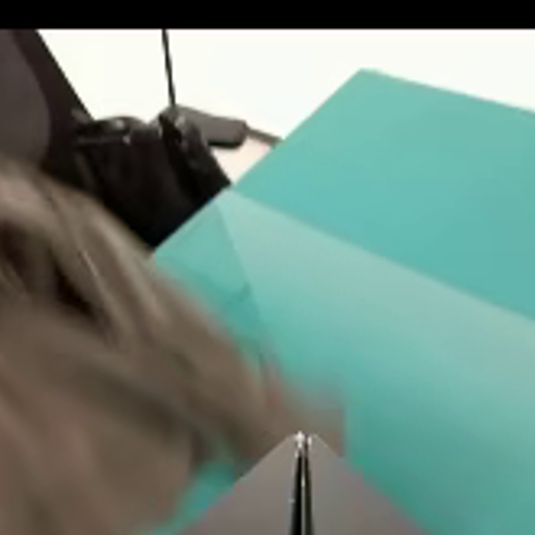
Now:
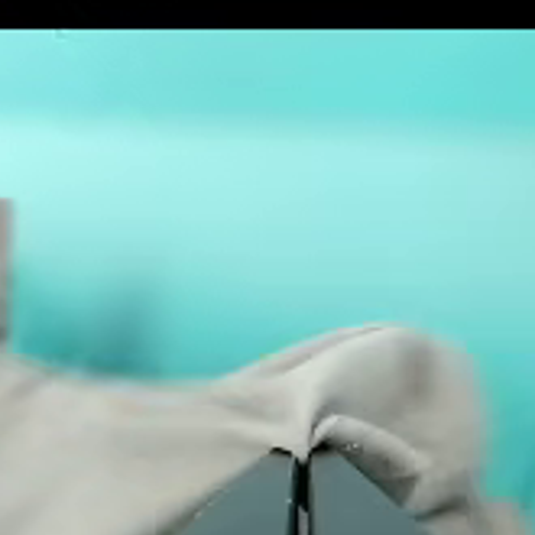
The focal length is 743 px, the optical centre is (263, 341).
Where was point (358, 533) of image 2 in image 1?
on the gripper
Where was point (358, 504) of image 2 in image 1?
on the gripper
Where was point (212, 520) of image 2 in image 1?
on the gripper
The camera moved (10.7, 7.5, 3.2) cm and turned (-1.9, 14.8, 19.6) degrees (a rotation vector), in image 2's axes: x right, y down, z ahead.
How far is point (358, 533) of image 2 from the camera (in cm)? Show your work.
Same point in image 1: it moves with the camera, so can't triangulate
Estimated depth ~ 11.6 cm
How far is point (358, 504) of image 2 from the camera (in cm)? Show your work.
Same point in image 1: it moves with the camera, so can't triangulate
Estimated depth ~ 12.7 cm
